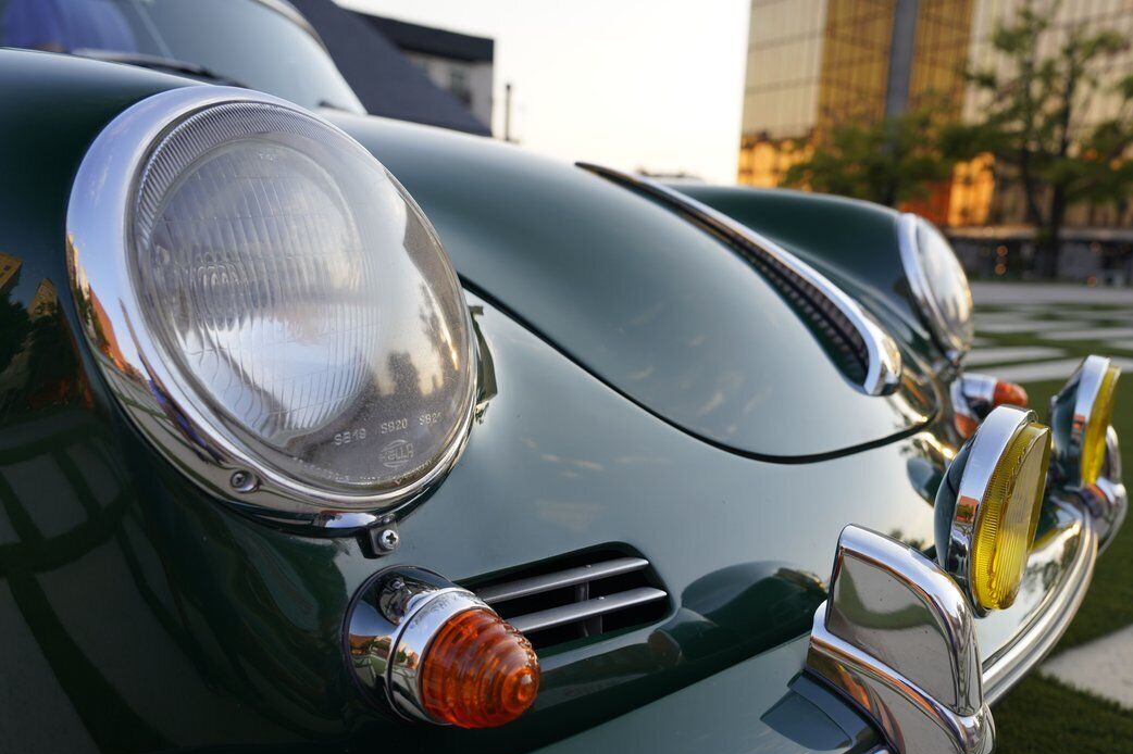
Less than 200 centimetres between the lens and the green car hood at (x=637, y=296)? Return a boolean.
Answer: true
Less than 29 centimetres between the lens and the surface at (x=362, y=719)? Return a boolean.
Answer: false
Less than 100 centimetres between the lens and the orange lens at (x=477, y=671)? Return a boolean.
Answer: true
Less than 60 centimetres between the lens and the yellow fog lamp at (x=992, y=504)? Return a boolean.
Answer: false
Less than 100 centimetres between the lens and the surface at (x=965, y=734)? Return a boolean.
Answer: true
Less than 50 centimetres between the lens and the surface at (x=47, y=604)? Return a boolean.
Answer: false
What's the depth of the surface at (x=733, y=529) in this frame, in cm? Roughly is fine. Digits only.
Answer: 88
